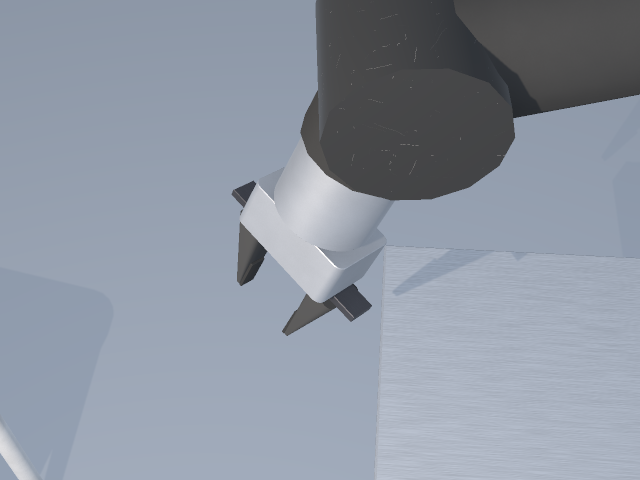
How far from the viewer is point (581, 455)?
2.567 ft

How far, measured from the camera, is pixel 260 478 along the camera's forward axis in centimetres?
152.1

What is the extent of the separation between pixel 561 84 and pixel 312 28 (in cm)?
170.1

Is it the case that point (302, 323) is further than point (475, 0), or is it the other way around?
point (302, 323)

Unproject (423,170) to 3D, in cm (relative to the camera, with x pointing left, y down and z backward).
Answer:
(-5.9, -4.0, -54.4)

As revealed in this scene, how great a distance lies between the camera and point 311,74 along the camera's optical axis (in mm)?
2070

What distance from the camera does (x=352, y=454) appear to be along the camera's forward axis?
1542mm

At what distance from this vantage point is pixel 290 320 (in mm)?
705

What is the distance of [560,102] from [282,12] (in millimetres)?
1742

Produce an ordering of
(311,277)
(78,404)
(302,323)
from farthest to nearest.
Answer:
1. (78,404)
2. (302,323)
3. (311,277)

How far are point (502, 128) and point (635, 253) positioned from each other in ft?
4.420

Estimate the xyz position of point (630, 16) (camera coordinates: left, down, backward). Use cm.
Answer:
(-16.0, -11.5, -48.9)

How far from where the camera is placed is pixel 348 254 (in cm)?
63.3

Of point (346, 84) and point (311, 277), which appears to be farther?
point (311, 277)

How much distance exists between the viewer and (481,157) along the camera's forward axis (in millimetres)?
536

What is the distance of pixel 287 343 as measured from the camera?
1.668 m

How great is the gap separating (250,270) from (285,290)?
1021 mm

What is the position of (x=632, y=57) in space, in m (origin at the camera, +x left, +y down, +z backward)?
(-0.164, -0.096, -0.497)

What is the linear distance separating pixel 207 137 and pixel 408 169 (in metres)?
1.460

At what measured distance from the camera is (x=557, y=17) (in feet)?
1.633

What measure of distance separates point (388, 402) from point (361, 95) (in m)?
0.387

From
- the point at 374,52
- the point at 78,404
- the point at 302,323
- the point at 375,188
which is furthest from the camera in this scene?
the point at 78,404
